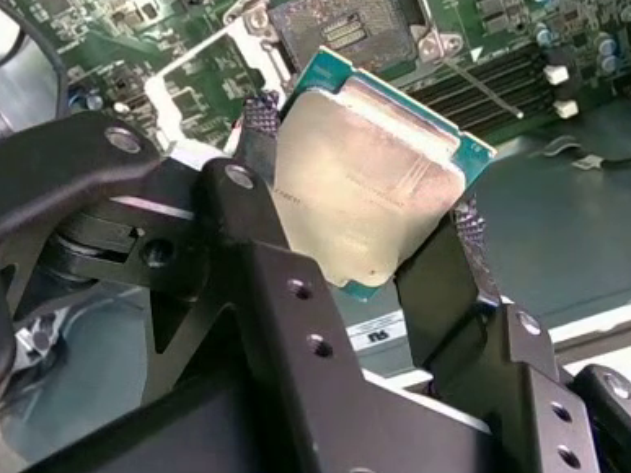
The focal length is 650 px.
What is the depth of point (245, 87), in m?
0.335
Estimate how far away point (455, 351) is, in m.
0.127
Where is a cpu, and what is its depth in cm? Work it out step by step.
Position in the image: (357, 196)
Opposite edges: (277, 134), (434, 228)
Apparent span = sqrt((434 - 277)^2 + (228 - 134)^2) = 183 px
Physical span: about 4.2 cm
Depth = focal length * physical span / apparent span = 650 * 4.2 / 183 = 14.9 cm
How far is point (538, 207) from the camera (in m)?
0.302
